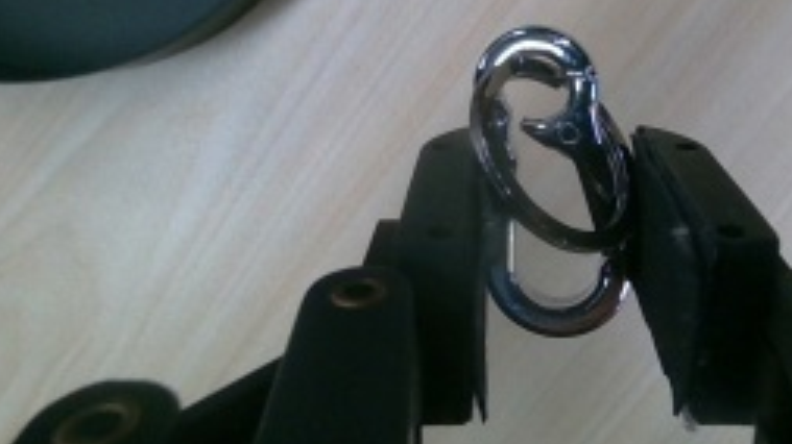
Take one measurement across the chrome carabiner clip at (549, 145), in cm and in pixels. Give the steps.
Actual size ≈ 4.2 cm
Endpoints: (535, 30), (572, 331)
Size in pixels = sqrt((572 - 535)^2 + (331 - 30)^2) = 303 px
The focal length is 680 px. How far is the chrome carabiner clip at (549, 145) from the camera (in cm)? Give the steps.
Depth = focal length * actual size / size in pixels = 680 * 4.2 / 303 = 9.4 cm
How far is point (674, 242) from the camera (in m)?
0.082
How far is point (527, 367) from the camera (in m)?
0.215
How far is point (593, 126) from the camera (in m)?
0.094
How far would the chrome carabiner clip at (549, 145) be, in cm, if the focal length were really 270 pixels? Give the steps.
Depth = focal length * actual size / size in pixels = 270 * 4.2 / 303 = 3.7 cm
